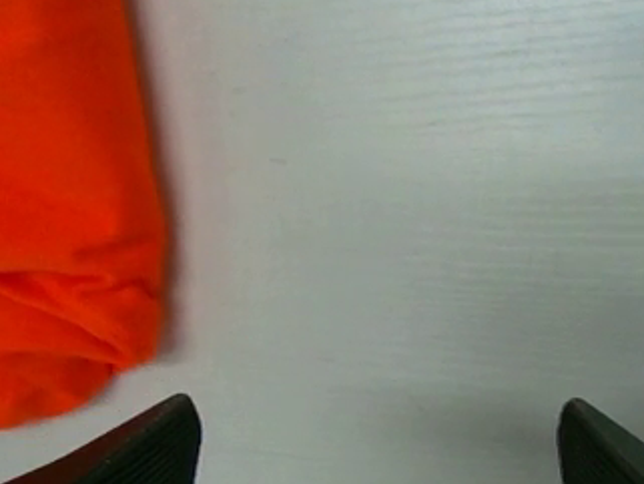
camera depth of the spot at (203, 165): 27.1 cm
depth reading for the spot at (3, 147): 27.5 cm
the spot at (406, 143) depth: 24.0 cm
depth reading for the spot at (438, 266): 24.4 cm
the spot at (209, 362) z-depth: 28.6 cm
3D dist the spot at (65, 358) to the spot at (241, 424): 7.1 cm
